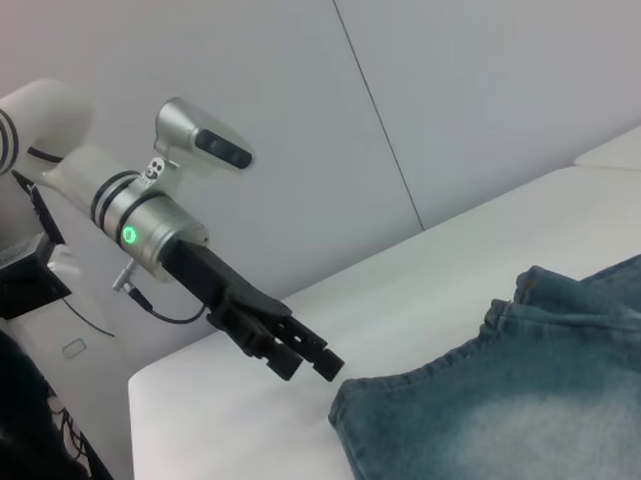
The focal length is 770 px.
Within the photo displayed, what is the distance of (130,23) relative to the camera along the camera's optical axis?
0.843 m

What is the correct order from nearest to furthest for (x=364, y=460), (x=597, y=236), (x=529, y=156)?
(x=364, y=460) < (x=597, y=236) < (x=529, y=156)

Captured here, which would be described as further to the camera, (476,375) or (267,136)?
(267,136)

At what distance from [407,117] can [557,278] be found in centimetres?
42.5

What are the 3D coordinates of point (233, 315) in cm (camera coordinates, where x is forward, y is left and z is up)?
(56.1, 6.3, -5.5)

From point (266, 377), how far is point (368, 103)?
383 mm

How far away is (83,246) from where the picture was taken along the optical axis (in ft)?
2.855

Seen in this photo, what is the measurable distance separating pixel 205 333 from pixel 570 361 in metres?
0.509

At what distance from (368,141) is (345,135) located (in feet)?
0.100

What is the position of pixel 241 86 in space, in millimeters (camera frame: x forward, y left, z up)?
(888, 92, 178)

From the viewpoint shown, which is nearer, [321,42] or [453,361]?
[453,361]

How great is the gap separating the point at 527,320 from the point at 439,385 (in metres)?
0.081

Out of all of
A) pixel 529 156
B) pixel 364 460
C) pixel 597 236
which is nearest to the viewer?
pixel 364 460

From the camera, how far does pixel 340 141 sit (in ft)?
3.060

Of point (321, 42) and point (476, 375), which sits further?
point (321, 42)

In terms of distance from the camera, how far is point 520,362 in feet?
1.777

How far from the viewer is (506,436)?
467mm

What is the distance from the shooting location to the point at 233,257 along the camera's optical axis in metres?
0.924

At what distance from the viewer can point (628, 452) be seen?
41.1 cm

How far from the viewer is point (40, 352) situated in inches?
68.98

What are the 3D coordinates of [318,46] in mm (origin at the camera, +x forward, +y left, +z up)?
(903, 2, 229)

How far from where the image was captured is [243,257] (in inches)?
36.51

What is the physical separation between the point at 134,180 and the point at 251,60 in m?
0.307
